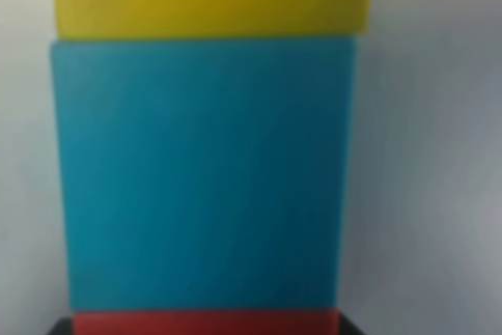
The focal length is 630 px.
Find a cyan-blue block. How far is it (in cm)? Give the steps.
Pixel: (203, 146)
Edges: (203, 41), (208, 308)
Size in pixels = √((208 - 203)² + (308 - 41)²) = 267 px
Physical size ≈ 4.2 cm
Depth = focal length · physical size / size in pixels = 630 · 4.2 / 267 = 9.9 cm
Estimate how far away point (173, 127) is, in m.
0.096
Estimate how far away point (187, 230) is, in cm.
10.0
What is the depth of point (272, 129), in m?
0.096
